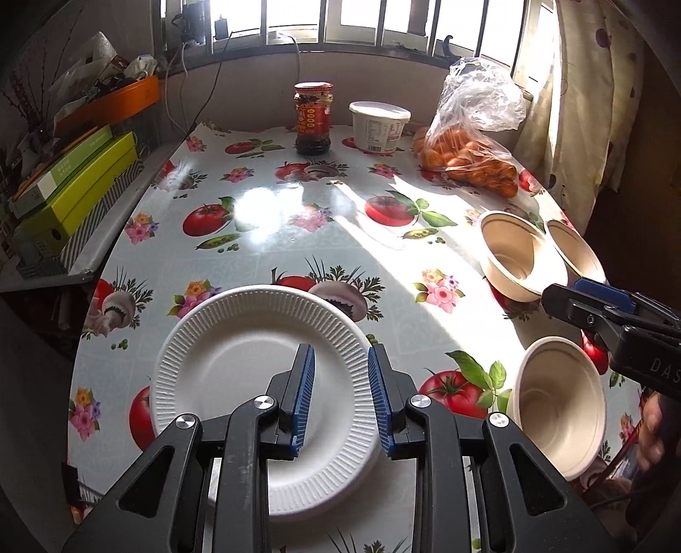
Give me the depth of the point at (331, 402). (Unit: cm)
Approx. 17.2 cm
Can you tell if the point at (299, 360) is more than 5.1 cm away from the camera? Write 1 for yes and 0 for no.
1
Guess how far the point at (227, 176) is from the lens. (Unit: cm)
Approx. 38.3 cm
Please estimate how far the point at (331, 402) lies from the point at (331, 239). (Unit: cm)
Approx. 18.2 cm
